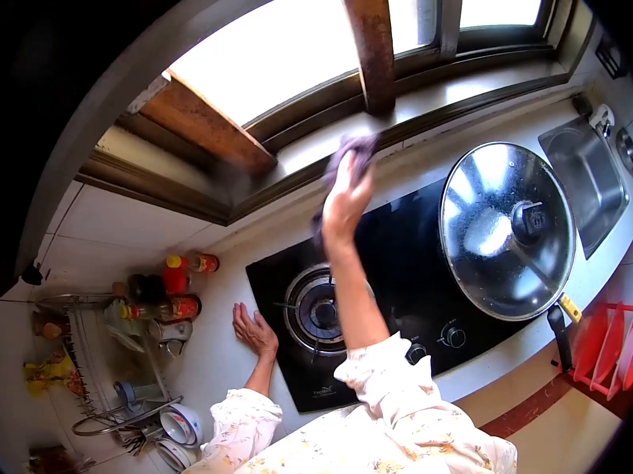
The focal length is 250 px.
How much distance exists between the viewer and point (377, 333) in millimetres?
322

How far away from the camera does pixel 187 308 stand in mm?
565

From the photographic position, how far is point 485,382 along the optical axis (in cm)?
41.0

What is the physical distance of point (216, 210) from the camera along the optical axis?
0.43m

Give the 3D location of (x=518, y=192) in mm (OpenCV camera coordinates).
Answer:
(342, -75, 299)

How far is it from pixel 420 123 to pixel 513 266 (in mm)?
295

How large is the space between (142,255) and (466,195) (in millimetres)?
818

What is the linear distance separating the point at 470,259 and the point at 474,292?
5.5cm

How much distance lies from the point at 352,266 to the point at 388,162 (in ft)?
0.98

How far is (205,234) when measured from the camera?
557 mm

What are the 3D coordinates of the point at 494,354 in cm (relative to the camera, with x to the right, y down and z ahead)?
(42.8, 27.1, 41.2)

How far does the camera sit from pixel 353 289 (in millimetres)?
324

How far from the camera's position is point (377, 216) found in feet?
2.25

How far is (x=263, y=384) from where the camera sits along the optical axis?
432 mm

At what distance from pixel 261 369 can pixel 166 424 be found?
532 mm

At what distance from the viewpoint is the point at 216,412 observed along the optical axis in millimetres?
315

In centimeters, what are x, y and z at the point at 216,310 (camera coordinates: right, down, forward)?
(-27.5, 20.4, 61.5)

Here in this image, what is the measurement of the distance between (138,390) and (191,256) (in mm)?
481
